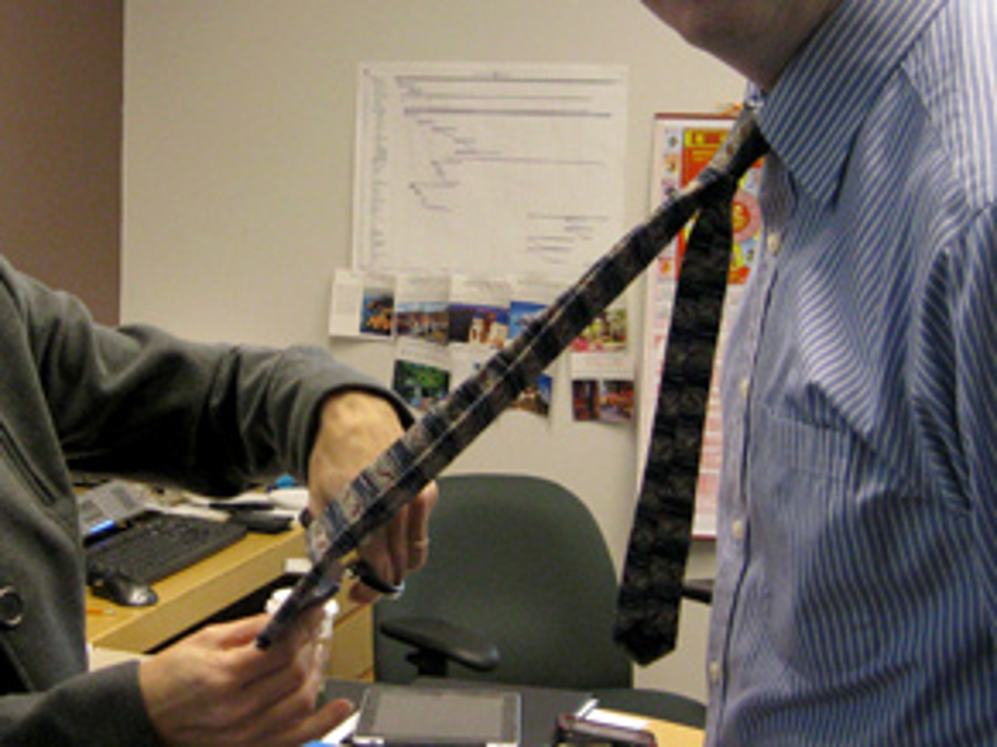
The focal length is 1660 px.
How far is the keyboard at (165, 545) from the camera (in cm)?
332.4
